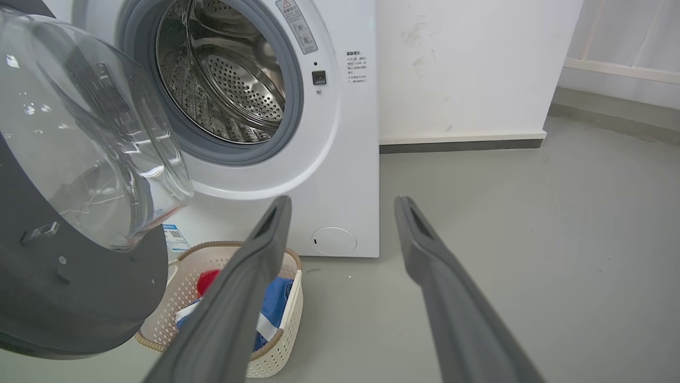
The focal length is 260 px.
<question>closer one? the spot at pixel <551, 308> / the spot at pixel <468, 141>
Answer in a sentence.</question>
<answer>Of the spot at pixel <551, 308> and the spot at pixel <468, 141>, the camera is closer to the spot at pixel <551, 308>.</answer>
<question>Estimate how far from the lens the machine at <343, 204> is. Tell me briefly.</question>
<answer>The depth of the machine at <343, 204> is 0.577 m.</answer>
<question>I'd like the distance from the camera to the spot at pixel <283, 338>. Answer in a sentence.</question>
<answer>The spot at pixel <283, 338> has a depth from the camera of 0.442 m.</answer>
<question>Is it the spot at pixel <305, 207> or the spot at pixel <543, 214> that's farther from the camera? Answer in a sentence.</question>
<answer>Between the spot at pixel <305, 207> and the spot at pixel <543, 214>, the more distant from the lens is the spot at pixel <543, 214>.</answer>
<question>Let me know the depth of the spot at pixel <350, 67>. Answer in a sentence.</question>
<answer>The camera is separated from the spot at pixel <350, 67> by 0.403 m.</answer>
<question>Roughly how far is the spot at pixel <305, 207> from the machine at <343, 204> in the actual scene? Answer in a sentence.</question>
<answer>A straight line from the spot at pixel <305, 207> to the machine at <343, 204> would be 0.086 m long.</answer>
